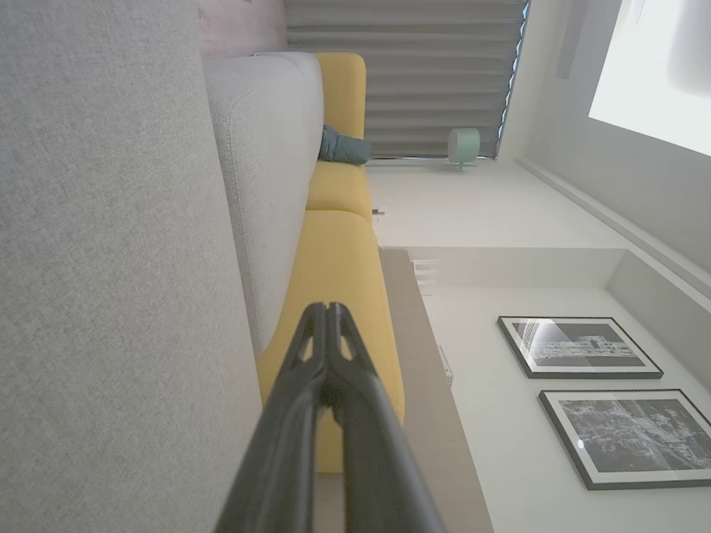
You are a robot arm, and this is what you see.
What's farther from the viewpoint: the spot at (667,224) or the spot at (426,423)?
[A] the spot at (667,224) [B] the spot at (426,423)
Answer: [A] the spot at (667,224)
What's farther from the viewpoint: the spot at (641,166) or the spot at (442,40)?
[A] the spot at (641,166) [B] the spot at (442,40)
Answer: [B] the spot at (442,40)
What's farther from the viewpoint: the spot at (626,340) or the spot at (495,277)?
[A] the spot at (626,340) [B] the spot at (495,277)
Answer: [B] the spot at (495,277)
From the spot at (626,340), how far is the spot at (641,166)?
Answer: 4 ft
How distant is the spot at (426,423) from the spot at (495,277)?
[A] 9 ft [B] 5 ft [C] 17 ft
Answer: [B] 5 ft
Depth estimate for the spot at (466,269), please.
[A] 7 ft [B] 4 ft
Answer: [A] 7 ft
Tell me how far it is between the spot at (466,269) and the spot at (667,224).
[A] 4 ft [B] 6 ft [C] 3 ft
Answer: [A] 4 ft
